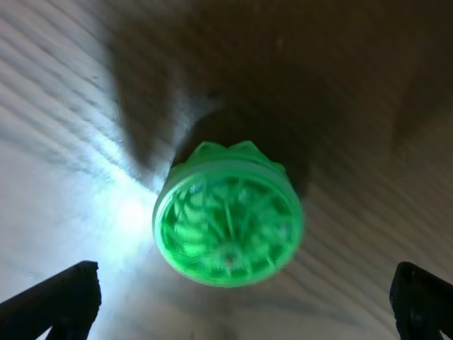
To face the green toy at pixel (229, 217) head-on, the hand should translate 0.3 cm to the left and 1.5 cm up.
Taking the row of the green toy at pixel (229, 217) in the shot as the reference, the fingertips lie below it.
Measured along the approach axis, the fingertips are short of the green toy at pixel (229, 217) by 1.2 cm.
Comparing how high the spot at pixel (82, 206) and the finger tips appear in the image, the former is higher.
